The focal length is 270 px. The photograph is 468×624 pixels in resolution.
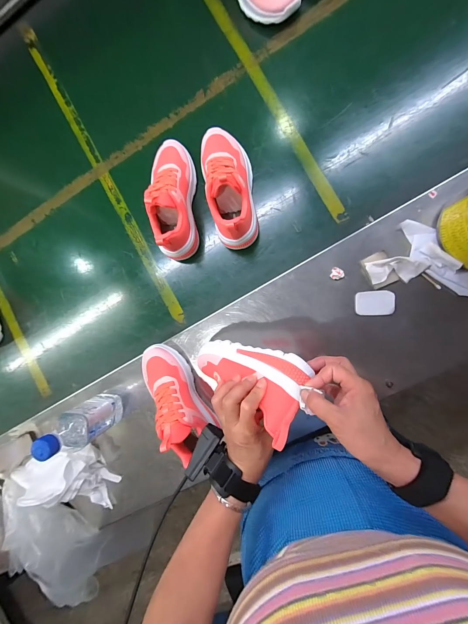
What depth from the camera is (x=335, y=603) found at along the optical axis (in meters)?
0.18

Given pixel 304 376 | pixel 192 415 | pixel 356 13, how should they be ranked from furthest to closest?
pixel 356 13 → pixel 192 415 → pixel 304 376

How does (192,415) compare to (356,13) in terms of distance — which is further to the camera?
(356,13)

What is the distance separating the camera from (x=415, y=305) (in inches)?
17.08

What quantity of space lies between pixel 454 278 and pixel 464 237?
79mm

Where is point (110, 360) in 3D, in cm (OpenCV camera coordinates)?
(-25.8, 10.0, 55.4)

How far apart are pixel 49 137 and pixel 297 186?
809mm

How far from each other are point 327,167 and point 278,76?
19.8 centimetres

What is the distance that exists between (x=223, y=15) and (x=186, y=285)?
51.2cm

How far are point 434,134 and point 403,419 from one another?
1023 mm

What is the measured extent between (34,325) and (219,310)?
0.43 m

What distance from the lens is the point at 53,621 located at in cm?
141.8

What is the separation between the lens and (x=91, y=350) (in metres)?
0.56

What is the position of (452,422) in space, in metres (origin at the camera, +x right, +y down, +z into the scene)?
(0.865, 0.439, 1.056)

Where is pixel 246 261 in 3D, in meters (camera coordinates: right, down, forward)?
(0.024, -0.098, 0.516)

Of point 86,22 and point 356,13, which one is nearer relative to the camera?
point 356,13

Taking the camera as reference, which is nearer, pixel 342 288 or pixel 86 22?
pixel 342 288

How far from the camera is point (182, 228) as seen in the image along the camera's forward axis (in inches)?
18.03

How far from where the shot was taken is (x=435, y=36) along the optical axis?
0.45 meters

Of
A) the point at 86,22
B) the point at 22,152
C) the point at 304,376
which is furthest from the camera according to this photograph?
the point at 22,152

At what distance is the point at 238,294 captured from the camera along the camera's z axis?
50.2cm

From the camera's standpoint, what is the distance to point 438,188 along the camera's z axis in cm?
42.4

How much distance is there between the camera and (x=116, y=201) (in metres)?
0.55
